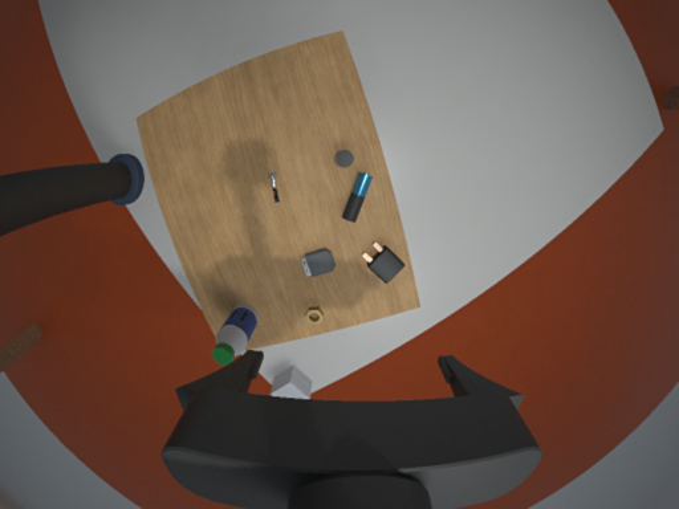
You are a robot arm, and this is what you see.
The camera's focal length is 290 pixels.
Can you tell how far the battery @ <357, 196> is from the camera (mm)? 395mm or so.
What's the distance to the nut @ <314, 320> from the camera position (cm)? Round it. About 46cm from the camera.
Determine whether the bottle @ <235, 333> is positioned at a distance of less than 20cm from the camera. no
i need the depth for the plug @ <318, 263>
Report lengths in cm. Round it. The camera is 43cm from the plug @ <318, 263>.
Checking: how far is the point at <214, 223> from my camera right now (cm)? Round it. The point at <214, 223> sits about 43cm away.
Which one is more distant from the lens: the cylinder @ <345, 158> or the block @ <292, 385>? My answer is the block.
